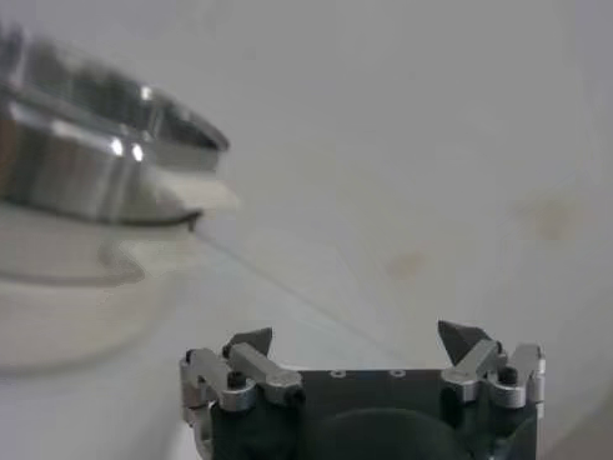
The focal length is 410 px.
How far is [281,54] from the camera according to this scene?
67.7 centimetres

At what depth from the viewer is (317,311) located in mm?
674

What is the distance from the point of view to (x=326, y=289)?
67.0 cm

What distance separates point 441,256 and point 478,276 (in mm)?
62

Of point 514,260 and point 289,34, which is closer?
point 514,260

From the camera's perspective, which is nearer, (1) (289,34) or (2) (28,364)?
(2) (28,364)

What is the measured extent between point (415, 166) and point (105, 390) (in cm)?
48.4

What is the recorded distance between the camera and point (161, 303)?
1.607 ft

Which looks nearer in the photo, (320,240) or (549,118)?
(549,118)

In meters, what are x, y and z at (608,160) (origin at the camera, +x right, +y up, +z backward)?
(0.412, 0.095, -0.527)

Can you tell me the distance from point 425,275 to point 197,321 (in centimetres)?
33.5

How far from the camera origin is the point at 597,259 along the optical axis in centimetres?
53.8

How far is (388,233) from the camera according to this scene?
25.01 inches

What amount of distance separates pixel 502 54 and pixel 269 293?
0.496 metres

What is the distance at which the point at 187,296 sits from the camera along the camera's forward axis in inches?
20.86

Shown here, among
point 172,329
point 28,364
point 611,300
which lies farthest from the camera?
point 611,300

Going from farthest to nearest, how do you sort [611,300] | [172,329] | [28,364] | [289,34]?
[289,34] > [611,300] > [172,329] > [28,364]

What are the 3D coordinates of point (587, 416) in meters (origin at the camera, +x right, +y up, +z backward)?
(0.406, -0.270, -0.554)

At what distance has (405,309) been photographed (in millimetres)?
631

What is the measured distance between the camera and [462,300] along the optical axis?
23.71 inches

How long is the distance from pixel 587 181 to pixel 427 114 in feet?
0.796

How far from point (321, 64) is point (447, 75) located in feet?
0.648

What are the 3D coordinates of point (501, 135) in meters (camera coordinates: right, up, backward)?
(0.281, 0.136, -0.572)
